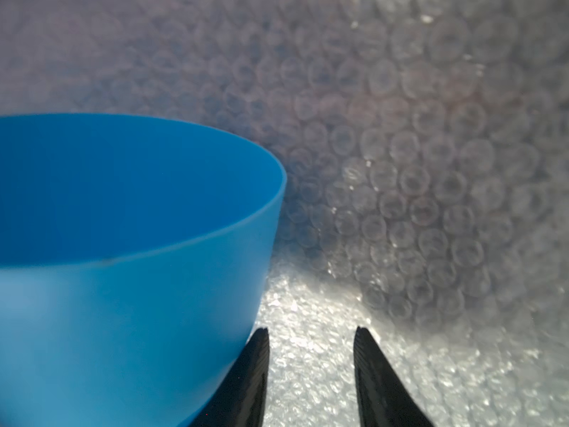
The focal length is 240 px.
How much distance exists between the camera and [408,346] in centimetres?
10.2

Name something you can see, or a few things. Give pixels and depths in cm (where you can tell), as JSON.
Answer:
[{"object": "sheet", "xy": [427, 185], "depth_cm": 7.7}, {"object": "bowl", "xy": [113, 258]}]

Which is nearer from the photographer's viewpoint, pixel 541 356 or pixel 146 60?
pixel 541 356

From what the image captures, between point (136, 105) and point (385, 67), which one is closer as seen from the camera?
point (385, 67)

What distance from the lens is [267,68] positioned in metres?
0.09

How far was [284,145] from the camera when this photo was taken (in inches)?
3.79

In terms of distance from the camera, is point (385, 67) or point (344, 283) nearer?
point (385, 67)

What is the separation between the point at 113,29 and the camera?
115 millimetres

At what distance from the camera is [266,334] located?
3.65 inches

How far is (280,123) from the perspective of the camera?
0.09m

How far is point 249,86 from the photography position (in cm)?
9.5

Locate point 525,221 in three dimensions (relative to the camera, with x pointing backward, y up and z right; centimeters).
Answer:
(-6.8, -0.2, 7.6)

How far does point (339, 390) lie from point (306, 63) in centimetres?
14.8

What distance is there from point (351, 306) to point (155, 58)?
13.5cm

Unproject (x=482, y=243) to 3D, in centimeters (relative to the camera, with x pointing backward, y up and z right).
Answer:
(-7.5, -1.0, 6.8)

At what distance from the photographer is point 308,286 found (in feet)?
0.38

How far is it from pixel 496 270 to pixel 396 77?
7.0cm
